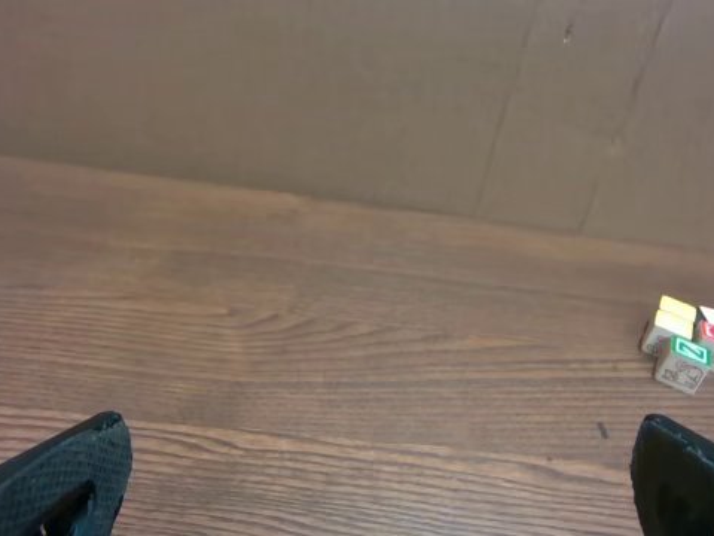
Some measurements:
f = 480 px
the depth at the surface at 21,393? Answer in a sentence.
Answer:
Seen from the camera, the surface at 21,393 lies at a depth of 0.298 m.
Tell me how far into the scene the surface at 115,331 sits, measured from the camera. Answer in a sentence.
Answer:
The depth at the surface at 115,331 is 0.354 m.
Give me the range from the camera to the surface at 543,148. Answer in a sentence.
Answer:
The camera is separated from the surface at 543,148 by 0.572 m.
Can you tell how far the surface at 451,104 is from the camera? Answer in a sentence.
Answer:
From the look of it, the surface at 451,104 is 0.550 m from the camera.
Distance from the surface at 115,331 to the surface at 21,393? Answer in a sentence.
Answer:
The distance separating the surface at 21,393 and the surface at 115,331 is roughly 0.070 m.
distance camera the surface at 570,505
Answer in a sentence.
Answer:
The surface at 570,505 is at a depth of 0.274 m.
camera to the surface at 632,352 longer than camera to the surface at 12,387?
Answer:
Yes.
Let me check the distance from the surface at 451,104 to the surface at 543,148. Answer in a sentence.
Answer:
The segment joining the surface at 451,104 and the surface at 543,148 has a length of 0.126 m.
